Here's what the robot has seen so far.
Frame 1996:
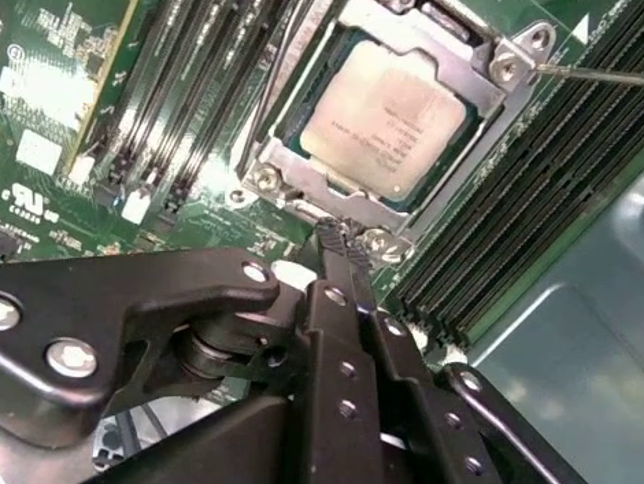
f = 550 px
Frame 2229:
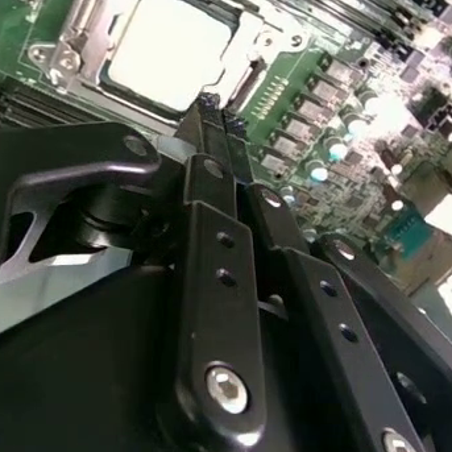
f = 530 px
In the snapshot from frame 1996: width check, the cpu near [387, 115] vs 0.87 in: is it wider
yes
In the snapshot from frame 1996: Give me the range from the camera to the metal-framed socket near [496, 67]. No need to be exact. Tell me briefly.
Close to 7 in.
